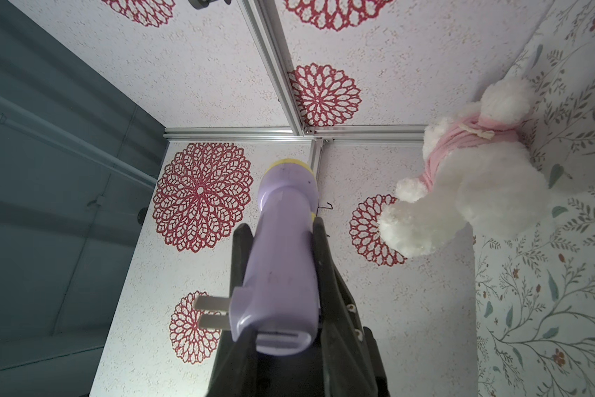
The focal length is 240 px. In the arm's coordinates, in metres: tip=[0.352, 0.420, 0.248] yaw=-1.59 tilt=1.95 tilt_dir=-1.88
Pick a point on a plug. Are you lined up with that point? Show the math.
Plug: at (217, 303)
Where the gripper would land if lowered vertically: (290, 340)
Gap right in the picture ≈ -0.003 m
Gap up in the picture ≈ -0.008 m, ignoring height (the point only appears above the landing spot because of the viewpoint)
Picture right, in the arm's axes = (cos(yaw), sin(yaw)) = (cos(-1.59), sin(-1.59)) = (-0.019, -1.000)
Picture up, in the arm's axes = (-sin(yaw), cos(yaw)) = (1.000, -0.019)
Move = gap right * picture right + gap up * picture up = -0.003 * (-0.019, -1.000) + (-0.008) * (1.000, -0.019) = (-0.008, 0.003) m
Goal = tip + move = (0.352, 0.420) + (-0.008, 0.003) = (0.344, 0.423) m
Distance to move = sqrt((-0.008)^2 + 0.003^2) = 0.009 m
Lined up (within 0.02 m)? 0.009 < 0.02, so yes
